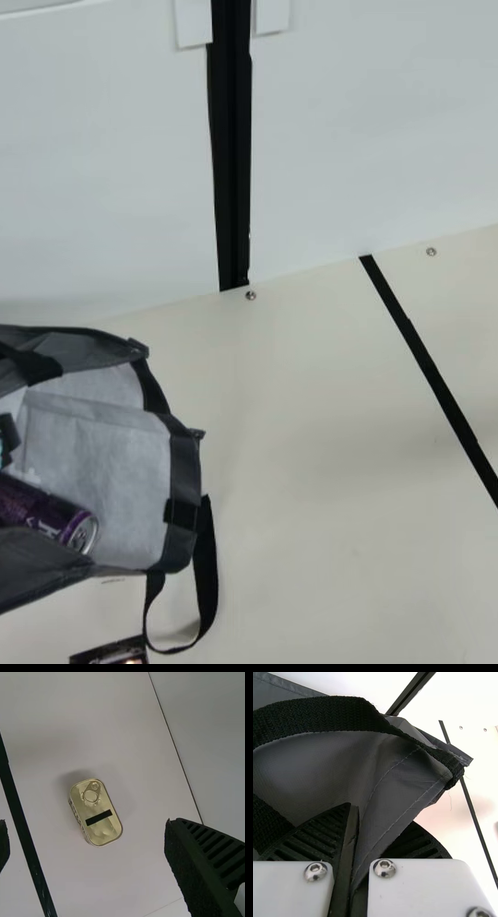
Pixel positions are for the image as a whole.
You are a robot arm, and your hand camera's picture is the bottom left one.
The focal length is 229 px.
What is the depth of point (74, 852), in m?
0.371
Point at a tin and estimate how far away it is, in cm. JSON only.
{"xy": [95, 813], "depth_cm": 34.1}
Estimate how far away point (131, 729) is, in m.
0.426
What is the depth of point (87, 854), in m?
0.376
